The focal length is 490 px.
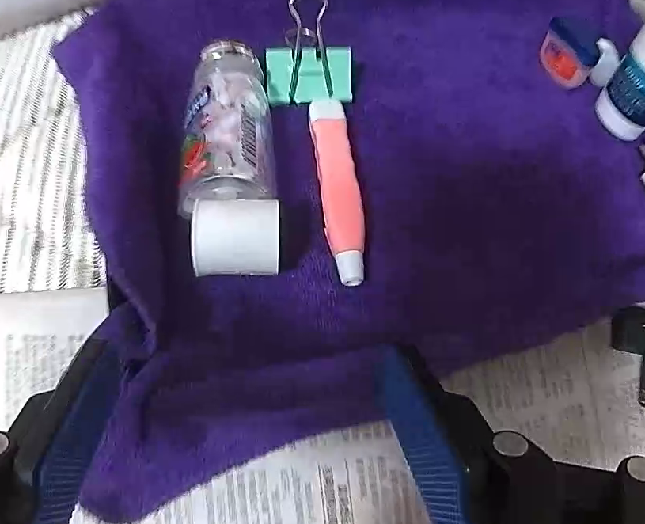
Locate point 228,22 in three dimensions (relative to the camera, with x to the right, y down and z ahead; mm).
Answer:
(-46, -125, 228)

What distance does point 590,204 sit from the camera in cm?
21.9

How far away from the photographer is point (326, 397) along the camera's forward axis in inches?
5.94

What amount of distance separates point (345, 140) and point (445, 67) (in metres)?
0.088

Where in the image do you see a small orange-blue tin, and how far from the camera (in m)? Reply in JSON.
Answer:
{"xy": [565, 55], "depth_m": 0.234}

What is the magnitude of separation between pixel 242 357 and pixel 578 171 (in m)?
0.189

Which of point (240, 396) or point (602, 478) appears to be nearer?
point (602, 478)

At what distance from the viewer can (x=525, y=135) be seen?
0.761 ft

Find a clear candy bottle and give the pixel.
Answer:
[228, 131]

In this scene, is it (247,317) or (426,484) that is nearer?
(426,484)

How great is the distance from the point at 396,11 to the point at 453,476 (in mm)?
252

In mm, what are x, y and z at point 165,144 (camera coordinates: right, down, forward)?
(-69, -52, 203)

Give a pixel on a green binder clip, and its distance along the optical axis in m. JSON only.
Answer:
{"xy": [310, 69], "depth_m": 0.217}

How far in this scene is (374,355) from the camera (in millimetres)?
151

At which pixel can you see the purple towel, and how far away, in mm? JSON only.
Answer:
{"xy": [457, 180], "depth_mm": 217}

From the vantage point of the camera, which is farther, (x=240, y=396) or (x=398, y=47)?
(x=398, y=47)

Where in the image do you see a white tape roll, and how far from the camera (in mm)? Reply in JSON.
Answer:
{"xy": [235, 235], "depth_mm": 168}

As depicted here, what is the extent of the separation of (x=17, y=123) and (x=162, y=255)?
135 mm

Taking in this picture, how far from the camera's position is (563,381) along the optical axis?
188 mm

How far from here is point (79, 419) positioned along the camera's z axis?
0.083 meters

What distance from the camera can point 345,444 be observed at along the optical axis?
0.173 meters

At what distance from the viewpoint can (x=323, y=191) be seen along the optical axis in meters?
0.196
